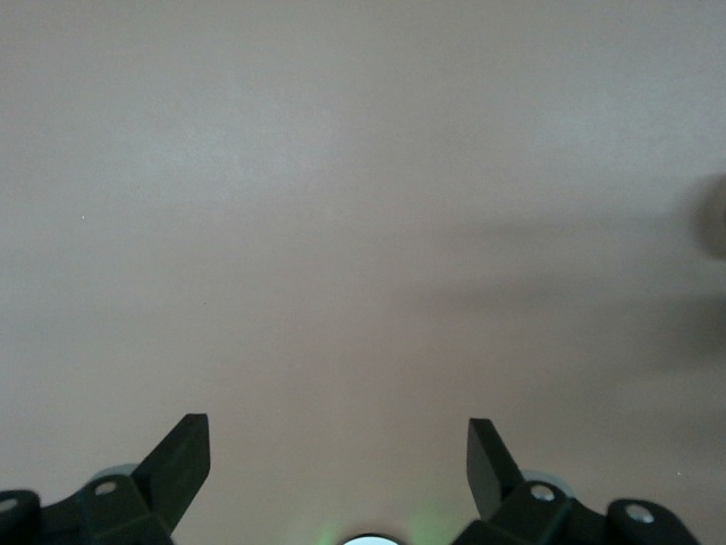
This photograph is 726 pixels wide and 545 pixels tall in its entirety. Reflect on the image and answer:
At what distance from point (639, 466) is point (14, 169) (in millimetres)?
1008

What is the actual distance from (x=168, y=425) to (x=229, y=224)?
331mm

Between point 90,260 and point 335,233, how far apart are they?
1.171 feet

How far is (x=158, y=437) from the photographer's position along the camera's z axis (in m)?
0.681

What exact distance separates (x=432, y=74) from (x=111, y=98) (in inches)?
16.83

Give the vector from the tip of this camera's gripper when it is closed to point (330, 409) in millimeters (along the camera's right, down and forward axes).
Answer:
(-44, 137, 499)

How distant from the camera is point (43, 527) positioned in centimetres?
9.8

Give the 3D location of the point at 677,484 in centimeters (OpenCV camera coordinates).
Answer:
(47.8, 31.7, 67.0)

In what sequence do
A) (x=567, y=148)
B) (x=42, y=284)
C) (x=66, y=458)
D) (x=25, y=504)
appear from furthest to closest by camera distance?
(x=66, y=458)
(x=42, y=284)
(x=567, y=148)
(x=25, y=504)

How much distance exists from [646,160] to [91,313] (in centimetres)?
80.7

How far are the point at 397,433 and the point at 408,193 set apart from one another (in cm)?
35.7

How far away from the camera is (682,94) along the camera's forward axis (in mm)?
561

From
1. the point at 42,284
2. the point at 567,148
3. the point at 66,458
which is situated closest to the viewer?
the point at 567,148

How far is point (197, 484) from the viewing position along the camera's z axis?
0.140 m

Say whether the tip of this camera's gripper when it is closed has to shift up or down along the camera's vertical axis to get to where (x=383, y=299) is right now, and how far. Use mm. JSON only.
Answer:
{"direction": "up", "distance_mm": 31}

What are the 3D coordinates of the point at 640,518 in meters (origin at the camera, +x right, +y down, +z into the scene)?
(0.059, 0.052, 0.093)

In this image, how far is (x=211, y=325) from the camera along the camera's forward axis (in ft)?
2.106

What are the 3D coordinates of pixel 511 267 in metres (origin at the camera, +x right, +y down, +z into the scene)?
(0.201, -0.014, 0.612)

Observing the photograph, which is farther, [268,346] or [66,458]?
[66,458]

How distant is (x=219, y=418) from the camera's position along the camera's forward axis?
0.672 metres

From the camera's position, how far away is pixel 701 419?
64.8 centimetres

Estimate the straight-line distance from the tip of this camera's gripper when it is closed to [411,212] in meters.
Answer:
0.468

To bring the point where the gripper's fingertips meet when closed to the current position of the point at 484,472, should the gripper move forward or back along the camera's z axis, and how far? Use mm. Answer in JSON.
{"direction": "back", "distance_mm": 37}

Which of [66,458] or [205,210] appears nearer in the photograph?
[205,210]

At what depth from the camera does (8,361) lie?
662 millimetres

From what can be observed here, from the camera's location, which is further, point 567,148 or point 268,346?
point 268,346

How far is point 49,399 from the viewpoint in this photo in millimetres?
673
